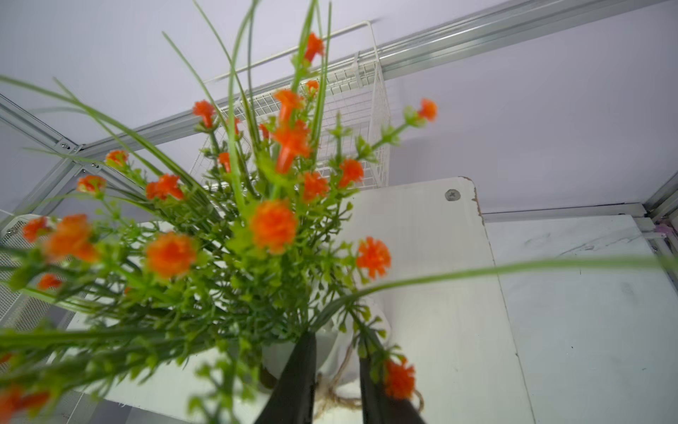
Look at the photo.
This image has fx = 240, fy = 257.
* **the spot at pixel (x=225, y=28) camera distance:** 306 millimetres
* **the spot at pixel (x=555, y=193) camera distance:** 470 millimetres
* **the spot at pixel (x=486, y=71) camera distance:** 311 millimetres
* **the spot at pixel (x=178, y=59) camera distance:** 351 millimetres
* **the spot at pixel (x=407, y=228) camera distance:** 216 millimetres
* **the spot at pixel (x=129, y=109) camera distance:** 445 millimetres
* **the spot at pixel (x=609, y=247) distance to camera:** 433 millimetres
